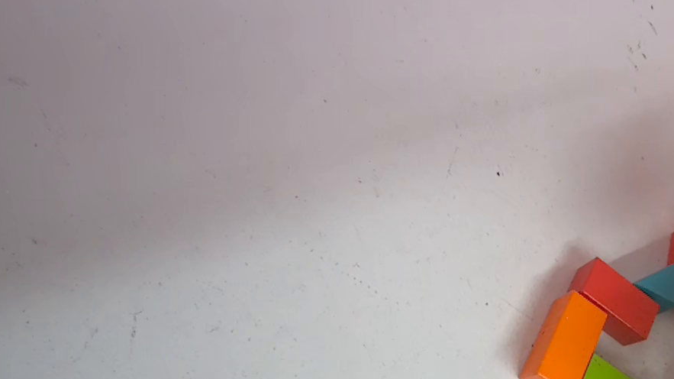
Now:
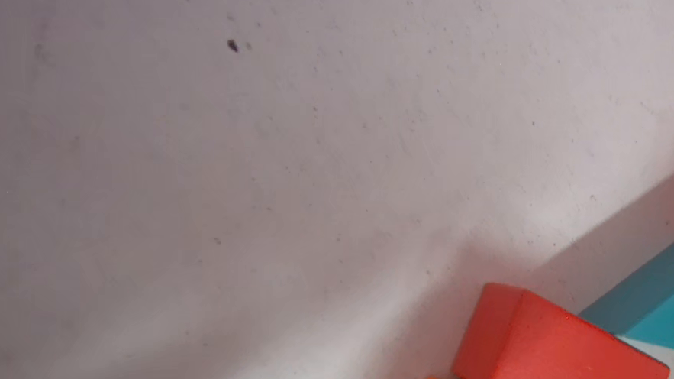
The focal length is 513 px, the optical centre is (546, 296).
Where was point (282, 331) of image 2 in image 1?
[503, 269]
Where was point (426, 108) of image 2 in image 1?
[556, 199]
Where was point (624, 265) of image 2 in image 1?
[638, 274]
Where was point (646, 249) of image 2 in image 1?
[648, 269]
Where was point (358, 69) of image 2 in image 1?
[534, 183]
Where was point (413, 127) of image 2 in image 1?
[552, 205]
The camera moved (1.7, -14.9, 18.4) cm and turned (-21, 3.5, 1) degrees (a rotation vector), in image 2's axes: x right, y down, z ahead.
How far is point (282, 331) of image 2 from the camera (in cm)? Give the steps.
Same point in image 1: (503, 269)
Lens distortion: small
Without the rotation = (503, 269) rotated by (21, -3.5, -1) degrees = (463, 68)
Parallax in y = 68 - 331 = -263 px
Pixels from centre = 68 - 296 = -228 px
Depth = (focal length * move down - pixels from centre * move ahead) / parallax = (513 * (-14.9) - (-228) * 18.4) / (-263) = (-7643.7 - (-4195.2)) / (-263) = -3448.5 / (-263) = 13.1 cm
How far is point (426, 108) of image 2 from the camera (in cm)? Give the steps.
Same point in image 1: (556, 199)
Lens distortion: small, but non-square pixels can throw off triangulation
Depth: about 14.8 cm
